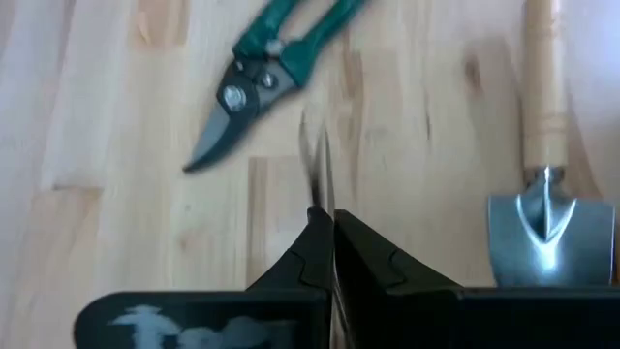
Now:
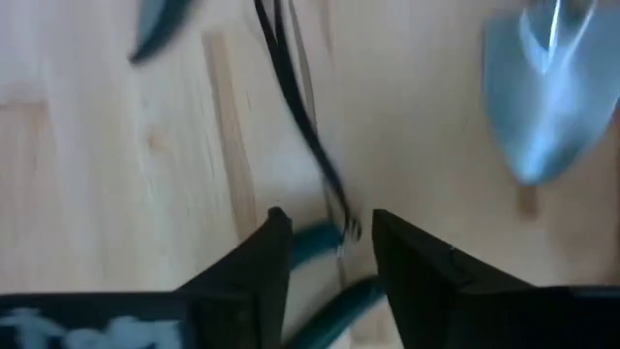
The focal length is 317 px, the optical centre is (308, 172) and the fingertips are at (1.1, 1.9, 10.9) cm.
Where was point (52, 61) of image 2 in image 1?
[118, 158]
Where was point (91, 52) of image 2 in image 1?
[152, 157]
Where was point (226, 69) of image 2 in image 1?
[263, 191]
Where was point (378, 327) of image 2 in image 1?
out of view
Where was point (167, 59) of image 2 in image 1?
[215, 175]
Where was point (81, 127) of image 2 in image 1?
[125, 217]
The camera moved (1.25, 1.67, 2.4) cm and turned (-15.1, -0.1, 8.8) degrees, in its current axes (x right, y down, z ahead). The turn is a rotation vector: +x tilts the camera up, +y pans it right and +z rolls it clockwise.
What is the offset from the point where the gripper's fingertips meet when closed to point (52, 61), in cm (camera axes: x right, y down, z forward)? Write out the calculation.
Same point in image 1: (118, 158)
Lens distortion: small
With the camera's turn undone = (118, 158) rotated by (15.1, 0.1, -8.8) degrees = (106, 103)
Shift in x = 106 - 52 = 54 px
Pixels from centre = 106 - 308 = -202 px
Depth = (focal length × move right - pixels from centre × move ahead) / shift = (317 × 1.25 - (-202) × 2.4) / 54 = (396.25 - (-484.8)) / 54 = 881.05 / 54 = 16.3 cm
Right of the camera ≈ -13.4 cm
Down from the camera ≈ -5.8 cm
From the fingertips = (right, down, depth) - fingertips = (-13.4, -5.8, 16.3) - (1.1, 1.9, 10.9) = (-14.5, -7.7, 5.4) cm
Between the fingers? no
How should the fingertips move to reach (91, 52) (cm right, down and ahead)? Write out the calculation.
Same point in image 1: (152, 157)
Lens distortion: small
With the camera's turn undone = (152, 157) rotated by (15.1, 0.1, -8.8) degrees = (140, 96)
Shift in x = 140 - 91 = 49 px
Pixels from centre = 140 - 308 = -168 px
Depth = (focal length × move right - pixels from centre × move ahead) / shift = (317 × 1.25 - (-168) × 2.4) / 49 = (396.25 - (-403.2)) / 49 = 799.45 / 49 = 16.3 cm
Right of the camera = (x - centre x) × depth / focal length = (91 - 308) × 16.3 / 317 = -11.2 cm
Down from the camera = (y - centre y) × depth / focal length = (52 - 172) × 16.3 / 317 = -6.2 cm
From the fingertips = (right, down, depth) - fingertips = (-11.2, -6.2, 16.3) - (1.1, 1.9, 10.9) = (-12.3, -8.1, 5.4) cm
Between the fingers? no
